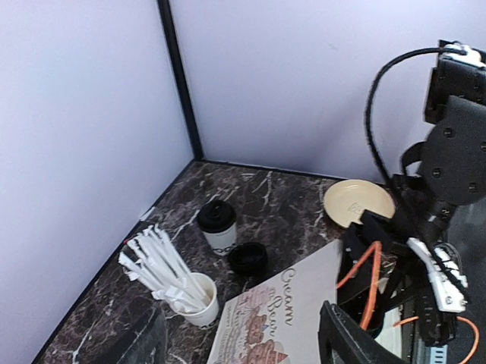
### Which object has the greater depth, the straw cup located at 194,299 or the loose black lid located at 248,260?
the loose black lid

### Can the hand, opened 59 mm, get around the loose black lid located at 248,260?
no

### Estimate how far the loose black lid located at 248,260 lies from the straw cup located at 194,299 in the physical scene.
22.0 cm

